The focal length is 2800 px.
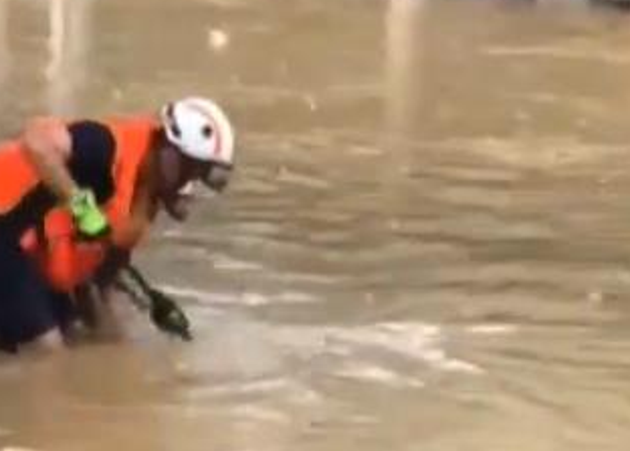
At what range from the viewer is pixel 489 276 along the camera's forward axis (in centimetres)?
1131

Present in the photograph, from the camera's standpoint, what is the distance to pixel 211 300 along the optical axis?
35.3 ft

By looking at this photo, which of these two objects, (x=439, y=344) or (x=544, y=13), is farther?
(x=544, y=13)

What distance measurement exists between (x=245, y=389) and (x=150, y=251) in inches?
113

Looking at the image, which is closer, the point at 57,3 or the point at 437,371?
the point at 437,371

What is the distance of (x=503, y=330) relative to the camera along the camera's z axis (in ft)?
33.3

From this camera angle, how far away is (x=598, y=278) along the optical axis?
37.1ft

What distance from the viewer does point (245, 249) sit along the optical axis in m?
12.0

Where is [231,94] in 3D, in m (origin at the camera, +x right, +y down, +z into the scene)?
(-0.56, -0.87, 18.58)

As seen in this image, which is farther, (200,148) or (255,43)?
(255,43)

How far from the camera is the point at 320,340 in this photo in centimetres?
996

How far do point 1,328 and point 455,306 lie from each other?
192 cm

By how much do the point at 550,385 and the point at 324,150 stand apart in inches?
249

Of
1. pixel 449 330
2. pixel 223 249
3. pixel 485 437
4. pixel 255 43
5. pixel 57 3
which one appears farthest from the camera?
pixel 57 3

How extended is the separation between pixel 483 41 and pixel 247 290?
12.6m

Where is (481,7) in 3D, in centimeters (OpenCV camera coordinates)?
(166, -218, 2801)

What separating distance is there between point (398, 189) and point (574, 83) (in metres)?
5.87

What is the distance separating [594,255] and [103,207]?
123 inches

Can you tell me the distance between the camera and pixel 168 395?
9060 millimetres

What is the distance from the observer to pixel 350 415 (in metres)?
8.73

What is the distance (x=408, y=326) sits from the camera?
10240 millimetres

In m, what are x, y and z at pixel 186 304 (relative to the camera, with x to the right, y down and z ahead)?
(-0.49, 0.30, 10.65)

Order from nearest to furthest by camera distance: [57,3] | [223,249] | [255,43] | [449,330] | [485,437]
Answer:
[485,437] < [449,330] < [223,249] < [255,43] < [57,3]
